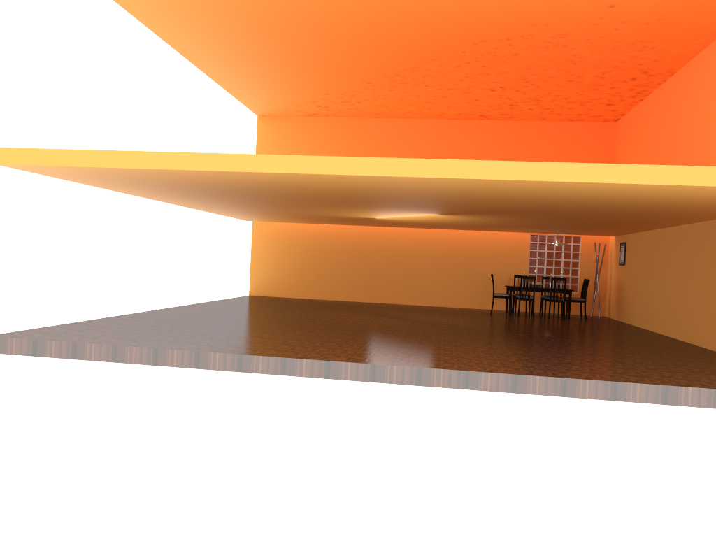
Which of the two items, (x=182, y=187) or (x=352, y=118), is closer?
(x=182, y=187)

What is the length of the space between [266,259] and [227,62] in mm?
5099

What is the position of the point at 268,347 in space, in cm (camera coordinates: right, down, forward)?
(-91, 81, 634)

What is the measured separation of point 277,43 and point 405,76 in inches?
96.8

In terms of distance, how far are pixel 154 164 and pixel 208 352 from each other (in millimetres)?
1869

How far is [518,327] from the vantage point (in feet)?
32.5

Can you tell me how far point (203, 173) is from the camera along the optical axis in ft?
19.8

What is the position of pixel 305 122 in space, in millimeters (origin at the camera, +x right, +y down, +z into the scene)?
(-1201, -3378, 14299)

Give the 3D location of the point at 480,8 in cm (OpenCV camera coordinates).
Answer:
(155, -328, 783)

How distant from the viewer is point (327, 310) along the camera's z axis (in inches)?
444

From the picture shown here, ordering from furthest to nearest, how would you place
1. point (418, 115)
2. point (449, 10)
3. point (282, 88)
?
1. point (418, 115)
2. point (282, 88)
3. point (449, 10)

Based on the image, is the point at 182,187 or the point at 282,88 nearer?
the point at 182,187

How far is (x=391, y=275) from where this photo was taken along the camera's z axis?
14.0 m

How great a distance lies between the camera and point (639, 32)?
834 centimetres

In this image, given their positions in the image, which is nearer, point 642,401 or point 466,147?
point 642,401

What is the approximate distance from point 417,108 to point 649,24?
5551 mm

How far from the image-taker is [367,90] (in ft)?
38.8

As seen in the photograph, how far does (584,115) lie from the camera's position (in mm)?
12863

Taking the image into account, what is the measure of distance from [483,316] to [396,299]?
2.72 m

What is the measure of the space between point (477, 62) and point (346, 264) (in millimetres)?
5776

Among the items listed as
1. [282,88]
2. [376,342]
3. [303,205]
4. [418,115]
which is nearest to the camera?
[376,342]

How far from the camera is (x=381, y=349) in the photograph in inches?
262

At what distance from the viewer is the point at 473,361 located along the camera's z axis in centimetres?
609
